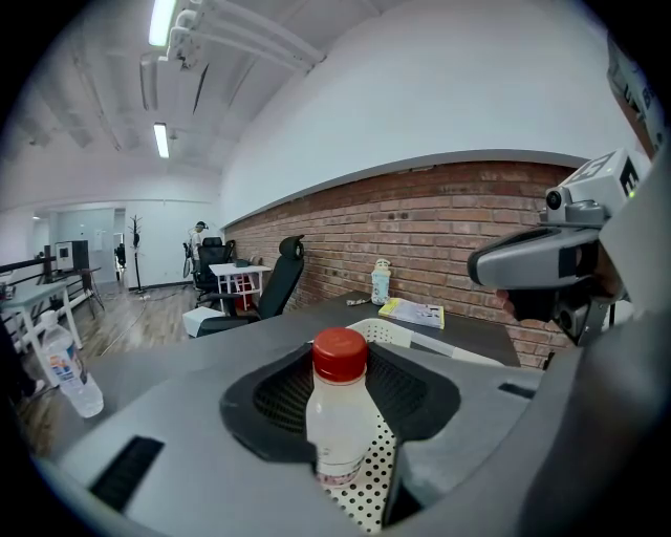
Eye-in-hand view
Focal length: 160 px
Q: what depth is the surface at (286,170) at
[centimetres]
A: It's about 120.3 cm away.
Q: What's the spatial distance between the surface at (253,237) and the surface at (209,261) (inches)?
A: roughly 43.7 in
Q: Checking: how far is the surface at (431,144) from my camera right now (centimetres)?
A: Around 50.2 cm.
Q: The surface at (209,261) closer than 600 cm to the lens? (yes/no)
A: yes
